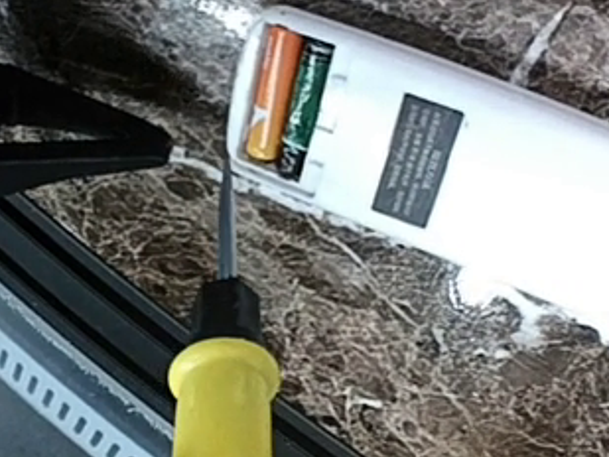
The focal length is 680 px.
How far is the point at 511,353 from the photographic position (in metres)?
0.22

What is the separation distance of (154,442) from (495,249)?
0.20m

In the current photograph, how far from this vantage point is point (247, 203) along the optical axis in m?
0.23

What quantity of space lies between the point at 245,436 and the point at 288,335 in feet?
0.51

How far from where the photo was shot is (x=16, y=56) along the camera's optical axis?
241 millimetres

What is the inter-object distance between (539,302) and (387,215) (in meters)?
0.06

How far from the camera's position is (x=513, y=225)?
0.18 m

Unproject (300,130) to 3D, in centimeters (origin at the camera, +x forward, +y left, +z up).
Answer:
(19.7, 0.1, 2.9)

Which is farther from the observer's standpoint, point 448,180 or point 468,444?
point 468,444

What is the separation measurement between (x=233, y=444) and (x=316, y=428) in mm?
183

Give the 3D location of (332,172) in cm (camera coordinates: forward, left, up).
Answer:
(19.5, -0.8, 1.6)

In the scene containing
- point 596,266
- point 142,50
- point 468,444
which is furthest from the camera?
point 468,444

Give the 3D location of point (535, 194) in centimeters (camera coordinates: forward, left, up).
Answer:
(17.6, -6.2, 0.8)

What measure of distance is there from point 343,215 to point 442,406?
9.0 cm

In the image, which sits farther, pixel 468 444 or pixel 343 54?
pixel 468 444

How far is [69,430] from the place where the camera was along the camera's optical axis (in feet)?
1.10

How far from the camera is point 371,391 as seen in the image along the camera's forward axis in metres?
0.25

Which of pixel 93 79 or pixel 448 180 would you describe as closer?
pixel 448 180

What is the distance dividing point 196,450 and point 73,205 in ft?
0.63

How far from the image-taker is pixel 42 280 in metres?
0.29

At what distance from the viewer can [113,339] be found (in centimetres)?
29.1

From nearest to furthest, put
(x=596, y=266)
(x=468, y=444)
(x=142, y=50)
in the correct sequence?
(x=596, y=266) → (x=142, y=50) → (x=468, y=444)

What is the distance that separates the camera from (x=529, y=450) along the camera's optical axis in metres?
0.24
